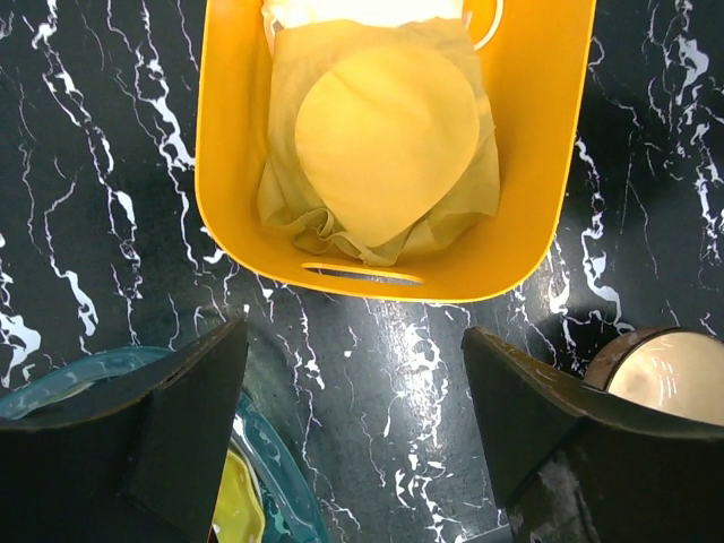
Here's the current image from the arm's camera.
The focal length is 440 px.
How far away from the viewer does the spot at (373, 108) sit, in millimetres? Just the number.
307
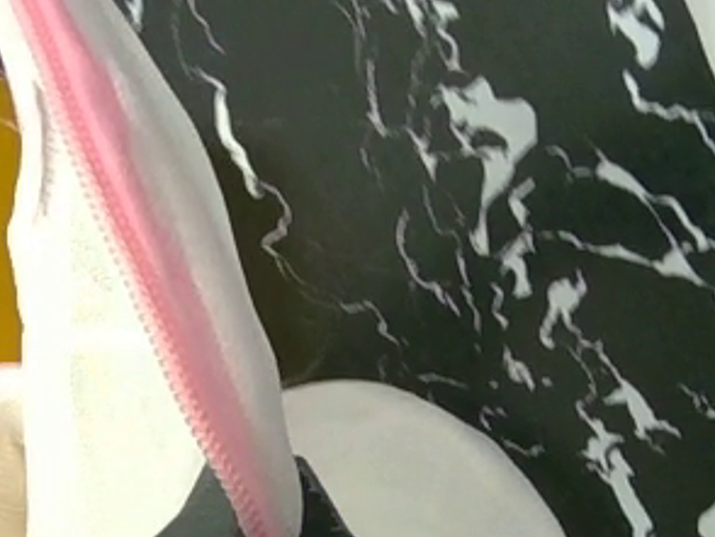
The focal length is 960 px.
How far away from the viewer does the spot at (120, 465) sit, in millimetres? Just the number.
202
